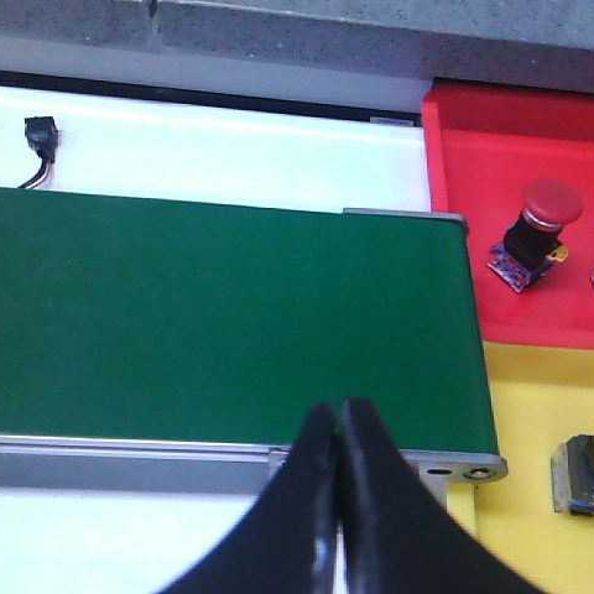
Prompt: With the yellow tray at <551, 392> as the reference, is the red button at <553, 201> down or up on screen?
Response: up

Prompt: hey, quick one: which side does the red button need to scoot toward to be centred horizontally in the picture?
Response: left

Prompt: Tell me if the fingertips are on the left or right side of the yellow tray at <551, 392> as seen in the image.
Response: left

